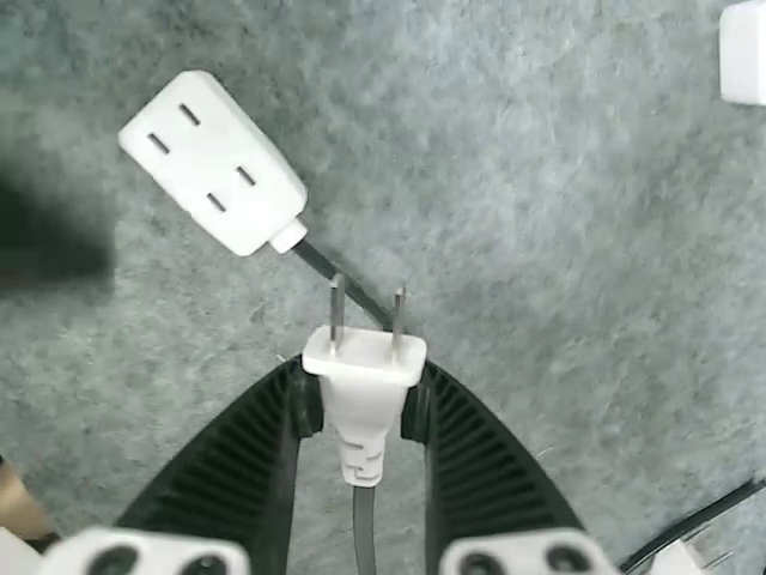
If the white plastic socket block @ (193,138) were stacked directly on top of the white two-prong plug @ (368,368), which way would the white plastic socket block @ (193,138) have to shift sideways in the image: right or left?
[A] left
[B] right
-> B
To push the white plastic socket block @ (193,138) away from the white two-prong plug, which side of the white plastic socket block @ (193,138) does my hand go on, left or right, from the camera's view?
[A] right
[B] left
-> A
